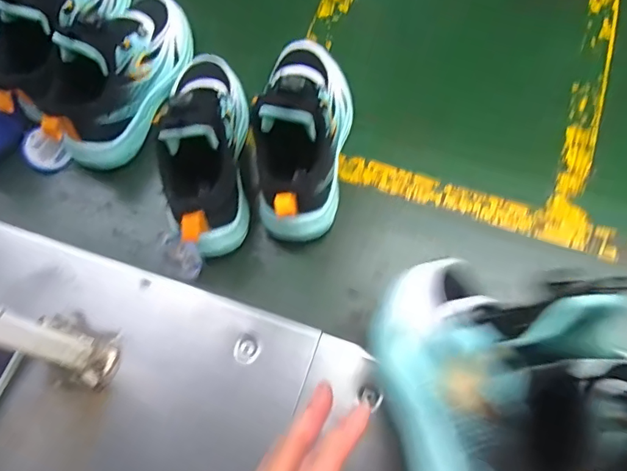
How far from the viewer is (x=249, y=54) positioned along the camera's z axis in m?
0.726

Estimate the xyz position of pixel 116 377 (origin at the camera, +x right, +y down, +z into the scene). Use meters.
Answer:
(-0.163, 0.117, 0.402)

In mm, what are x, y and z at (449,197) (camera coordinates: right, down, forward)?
(133, -37, 475)

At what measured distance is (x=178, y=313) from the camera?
416mm

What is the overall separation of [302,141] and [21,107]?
0.991ft

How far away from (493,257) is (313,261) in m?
0.173

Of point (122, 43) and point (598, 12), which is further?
point (598, 12)

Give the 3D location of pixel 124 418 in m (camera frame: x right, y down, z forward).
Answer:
(-0.153, 0.147, 0.391)

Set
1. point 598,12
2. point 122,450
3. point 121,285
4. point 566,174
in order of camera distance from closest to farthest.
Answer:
point 122,450, point 121,285, point 566,174, point 598,12

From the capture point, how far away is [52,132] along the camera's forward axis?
43.5 cm

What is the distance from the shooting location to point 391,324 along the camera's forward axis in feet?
1.111

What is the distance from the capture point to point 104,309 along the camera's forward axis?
42.3cm

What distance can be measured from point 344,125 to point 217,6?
35.7 centimetres

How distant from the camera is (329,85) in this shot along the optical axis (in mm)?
484

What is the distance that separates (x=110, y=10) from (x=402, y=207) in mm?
376

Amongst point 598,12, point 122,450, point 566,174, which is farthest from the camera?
point 598,12

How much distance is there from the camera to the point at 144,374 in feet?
1.318

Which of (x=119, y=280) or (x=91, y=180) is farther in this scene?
(x=91, y=180)

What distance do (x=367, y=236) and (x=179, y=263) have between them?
182mm

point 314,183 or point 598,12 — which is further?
point 598,12

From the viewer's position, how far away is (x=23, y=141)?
0.502 meters

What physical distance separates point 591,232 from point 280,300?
0.301 meters

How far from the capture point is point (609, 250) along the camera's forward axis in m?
0.449
